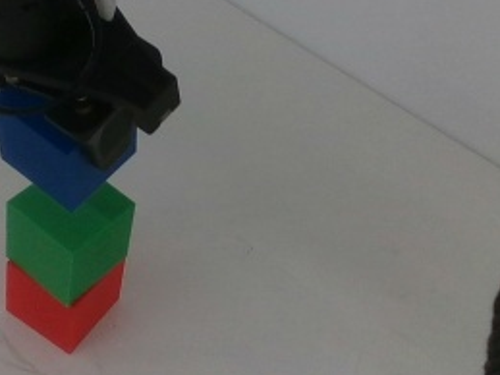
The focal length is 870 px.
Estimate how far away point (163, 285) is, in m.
0.566
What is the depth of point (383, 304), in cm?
58.3
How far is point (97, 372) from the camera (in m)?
0.516
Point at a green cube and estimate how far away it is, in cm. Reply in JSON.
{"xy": [64, 244], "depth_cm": 45.1}
